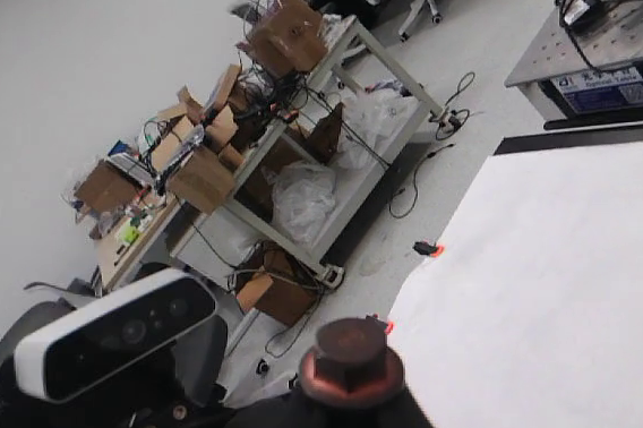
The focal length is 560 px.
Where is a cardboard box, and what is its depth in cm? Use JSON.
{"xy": [105, 189], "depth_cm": 319.7}
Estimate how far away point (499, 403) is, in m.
0.521
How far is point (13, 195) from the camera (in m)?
3.295
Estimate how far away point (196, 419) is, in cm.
17.5
